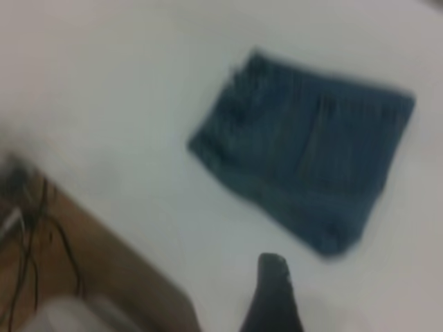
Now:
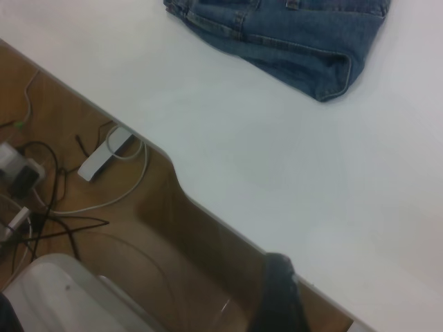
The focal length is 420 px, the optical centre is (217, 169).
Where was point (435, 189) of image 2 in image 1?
out of view
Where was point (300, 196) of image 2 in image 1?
out of view
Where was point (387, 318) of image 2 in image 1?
out of view
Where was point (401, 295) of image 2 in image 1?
out of view
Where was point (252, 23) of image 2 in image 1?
[267, 189]
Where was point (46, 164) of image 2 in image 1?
hidden
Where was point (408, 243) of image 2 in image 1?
out of view
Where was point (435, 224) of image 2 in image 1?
out of view
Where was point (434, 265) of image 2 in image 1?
out of view
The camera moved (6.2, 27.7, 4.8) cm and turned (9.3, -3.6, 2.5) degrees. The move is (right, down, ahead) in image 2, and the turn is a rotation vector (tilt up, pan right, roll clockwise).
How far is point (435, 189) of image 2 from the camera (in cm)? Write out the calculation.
Same point in image 1: out of view, so can't triangulate
Depth by eye ≈ 40.0 cm
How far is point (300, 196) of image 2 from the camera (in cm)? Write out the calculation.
Same point in image 1: out of view, so can't triangulate
Depth by eye ≈ 41.6 cm
